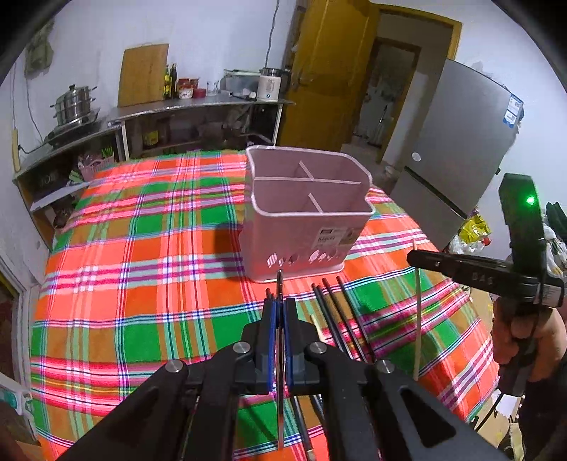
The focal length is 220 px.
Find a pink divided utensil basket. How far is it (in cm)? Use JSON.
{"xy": [294, 239], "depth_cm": 23.9}
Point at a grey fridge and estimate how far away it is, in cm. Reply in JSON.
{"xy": [447, 167], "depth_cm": 84.6}
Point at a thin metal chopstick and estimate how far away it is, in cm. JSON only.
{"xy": [333, 298], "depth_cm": 27.7}
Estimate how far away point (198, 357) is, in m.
0.198
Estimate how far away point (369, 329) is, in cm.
25.4
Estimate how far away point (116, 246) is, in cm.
25.7
